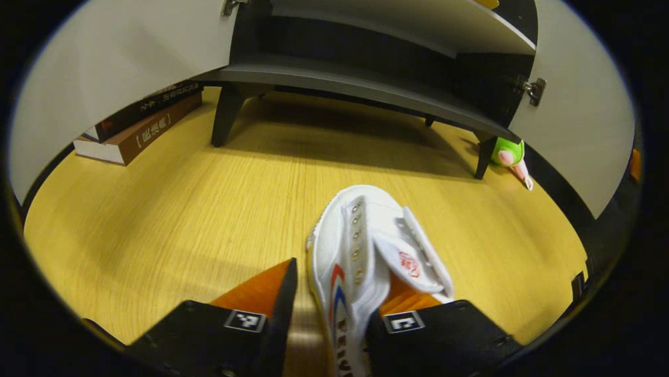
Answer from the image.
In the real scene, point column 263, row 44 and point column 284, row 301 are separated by 19.2 inches, point to point.
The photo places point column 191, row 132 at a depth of 10.9 inches.
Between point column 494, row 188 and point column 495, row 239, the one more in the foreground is point column 495, row 239.
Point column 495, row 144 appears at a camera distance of 10.9 inches.
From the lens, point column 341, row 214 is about 7.3 inches away.
